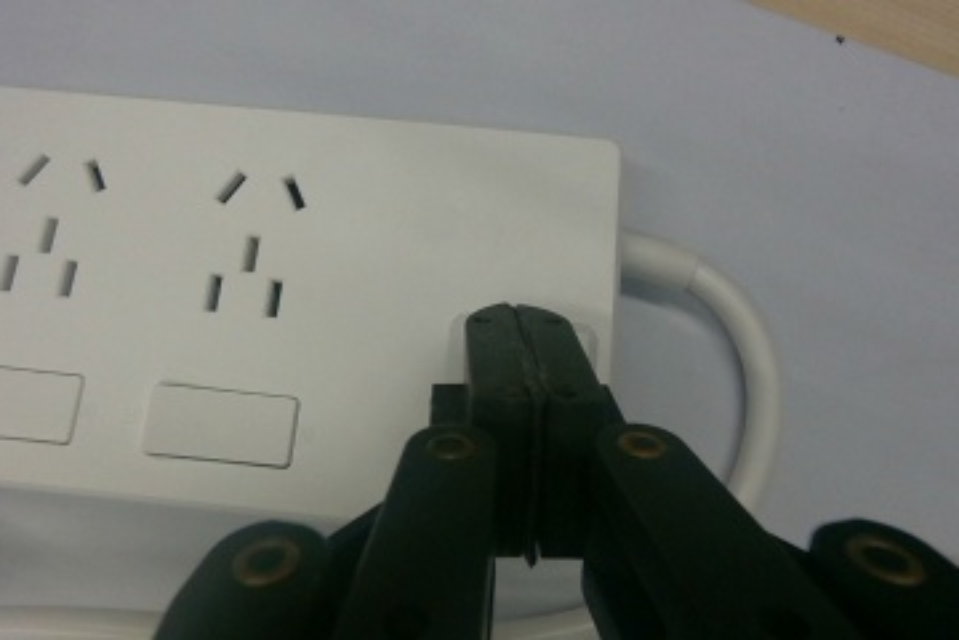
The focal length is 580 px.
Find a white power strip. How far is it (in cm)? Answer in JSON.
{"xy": [195, 273], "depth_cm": 12.1}
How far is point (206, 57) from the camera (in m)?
0.16
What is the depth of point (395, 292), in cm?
11.9
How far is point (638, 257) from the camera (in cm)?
13.3
